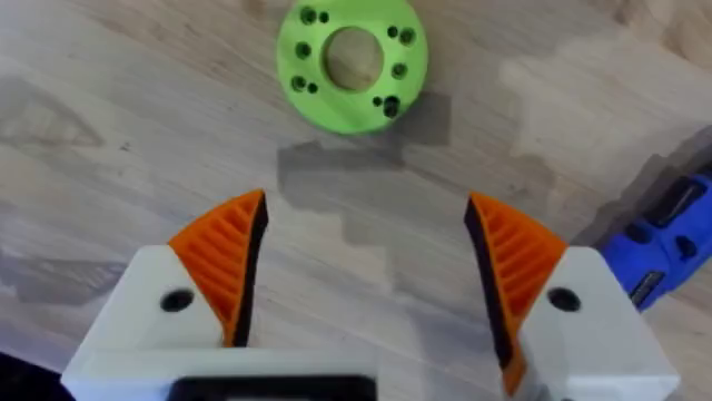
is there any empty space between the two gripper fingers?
Yes, the fingers are open with only bare surface between them.
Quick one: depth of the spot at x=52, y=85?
~10.8 inches
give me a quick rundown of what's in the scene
The view looks down on a light wood-grain surface with shadows across it. Two white gripper jaws with orange ribbed, dark-edged fingers come in from the bottom. A lime green ring with several small holes sits near the top, and a blue object with black parts is partly visible on the right.
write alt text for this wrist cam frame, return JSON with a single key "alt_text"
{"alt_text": "Open gripper with orange ribbed fingers above a wooden surface, with a green ring-shaped part ahead and a blue object at the right edge"}
